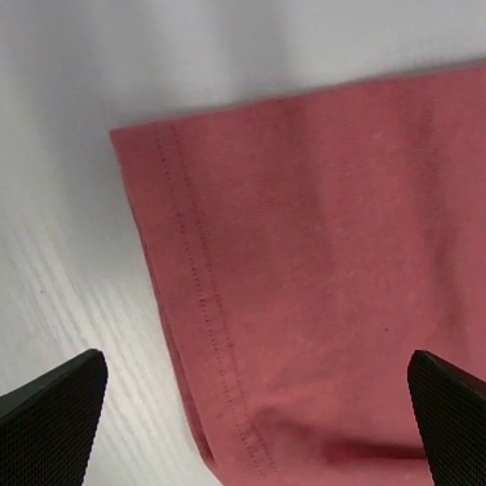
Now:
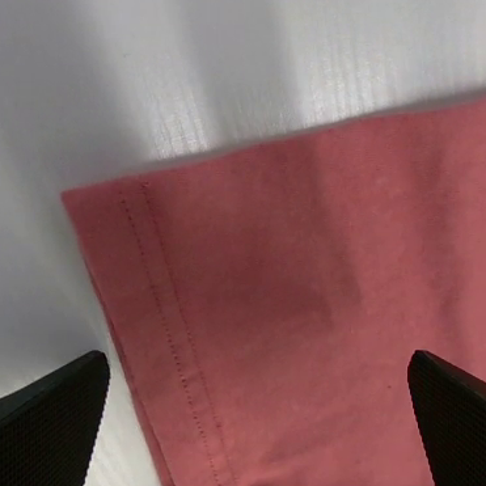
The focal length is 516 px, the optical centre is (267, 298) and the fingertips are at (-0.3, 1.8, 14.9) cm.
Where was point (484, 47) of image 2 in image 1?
[470, 22]
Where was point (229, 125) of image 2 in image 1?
[244, 80]
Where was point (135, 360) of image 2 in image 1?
[162, 278]
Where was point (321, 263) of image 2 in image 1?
[323, 208]
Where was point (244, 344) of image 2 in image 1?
[254, 274]
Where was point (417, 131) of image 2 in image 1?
[408, 94]
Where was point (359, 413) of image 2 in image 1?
[358, 351]
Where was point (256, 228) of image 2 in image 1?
[266, 172]
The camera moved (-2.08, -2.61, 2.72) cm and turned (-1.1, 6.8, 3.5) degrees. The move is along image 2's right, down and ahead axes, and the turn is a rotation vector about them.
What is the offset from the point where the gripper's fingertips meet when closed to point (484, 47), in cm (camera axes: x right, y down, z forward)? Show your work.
In image 1: (470, 22)
Lens distortion: small
With the camera's turn undone = (470, 22) rotated by (1.1, -6.8, -3.5) degrees = (387, 10)
Parallax in x = 387 - 484 = -97 px
Pixels from centre = 387 - 267 = 120 px
Depth = (focal length × move right - pixels from centre × move ahead) / parallax = (516 × (-2.08) - 120 × 2.72) / (-97) = (-1073.28 - 326.4) / (-97) = -1399.68 / (-97) = 14.4 cm
Right of the camera = (x - centre x) × depth / focal length = (484 - 267) × 14.4 / 516 = 6.1 cm
Down from the camera = (y - centre y) × depth / focal length = (47 - 298) × 14.4 / 516 = -7.0 cm
From the fingertips = (right, down, depth) - fingertips = (6.1, -7.0, 14.4) - (-0.3, 1.8, 14.9) = (6.4, -8.8, -0.5) cm
Between the fingers? no
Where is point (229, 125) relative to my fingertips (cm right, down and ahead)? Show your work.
In image 1: (244, 80)
Lens distortion: small
With the camera's turn undone = (244, 80) rotated by (1.1, -6.8, -3.5) degrees = (168, 69)
Parallax in x = 168 - 229 = -61 px
Pixels from centre = 168 - 267 = -99 px
Depth = (focal length × move right - pixels from centre × move ahead) / parallax = (516 × (-2.08) - (-99) × 2.72) / (-61) = (-1073.28 - (-269.28)) / (-61) = -804 / (-61) = 13.2 cm
Right of the camera = (x - centre x) × depth / focal length = (229 - 267) × 13.2 / 516 = -1.0 cm
Down from the camera = (y - centre y) × depth / focal length = (125 - 298) × 13.2 / 516 = -4.4 cm
From the fingertips = (right, down, depth) - fingertips = (-1.0, -4.4, 13.2) - (-0.3, 1.8, 14.9) = (-0.7, -6.2, -1.7) cm
Between the fingers? no
